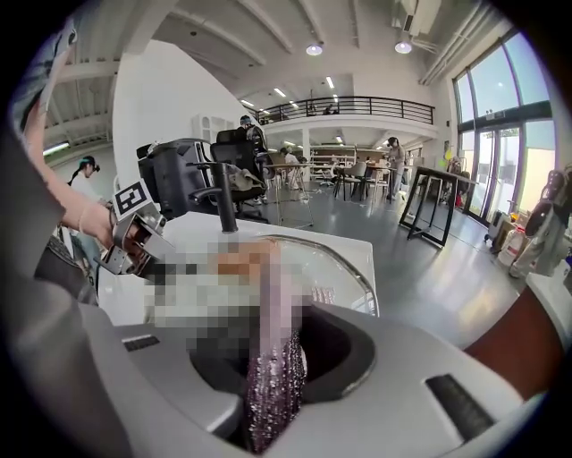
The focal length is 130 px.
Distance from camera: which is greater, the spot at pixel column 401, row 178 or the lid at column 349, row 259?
spot at pixel column 401, row 178
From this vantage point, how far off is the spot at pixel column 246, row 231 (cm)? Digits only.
35
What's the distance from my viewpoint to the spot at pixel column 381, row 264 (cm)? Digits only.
91
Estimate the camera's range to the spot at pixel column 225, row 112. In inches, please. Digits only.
91
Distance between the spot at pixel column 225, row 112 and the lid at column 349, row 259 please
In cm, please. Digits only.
381
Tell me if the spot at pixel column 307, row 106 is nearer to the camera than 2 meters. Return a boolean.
False
